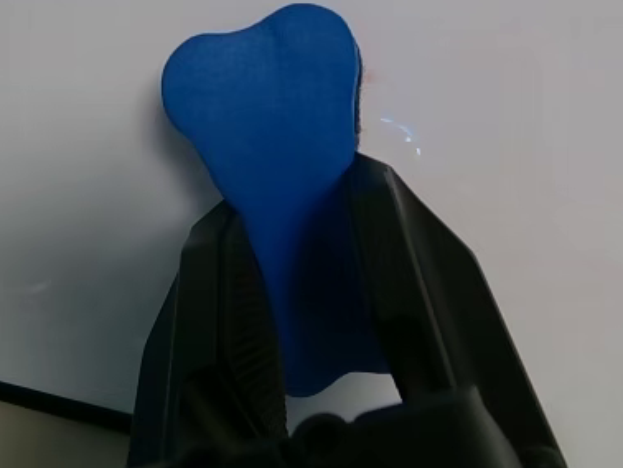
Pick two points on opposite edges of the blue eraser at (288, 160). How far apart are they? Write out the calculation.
Physical size ≈ 7.2 cm
Opposite edges: (244, 28), (358, 369)
Apparent size = √((358 − 244)² + (369 − 28)²) = 360 px
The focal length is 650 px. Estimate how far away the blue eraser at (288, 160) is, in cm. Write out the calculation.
Depth = focal length × physical size ÷ apparent size = 650 × 7.2 ÷ 360 = 13.0 cm
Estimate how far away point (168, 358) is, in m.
0.09
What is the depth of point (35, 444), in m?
0.17
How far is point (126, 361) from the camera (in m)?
0.16
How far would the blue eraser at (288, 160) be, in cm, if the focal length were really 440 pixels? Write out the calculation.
Depth = focal length × physical size ÷ apparent size = 440 × 7.2 ÷ 360 = 8.8 cm
